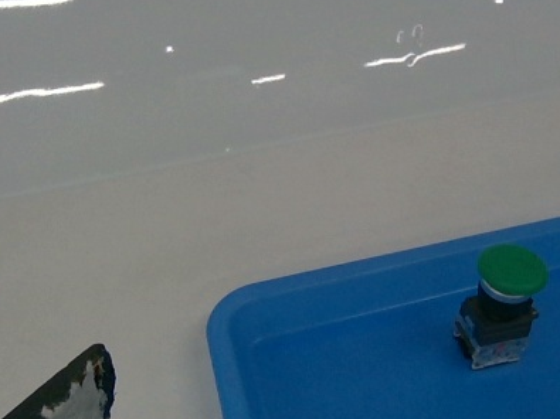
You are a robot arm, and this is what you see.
For the shortest reach from an image edge to the green button @ x=512, y=269, should the arm enter from the right or left edge?
Answer: right
To hide the green button @ x=512, y=269, which half of the photo should you cover, the left or right?
Answer: right
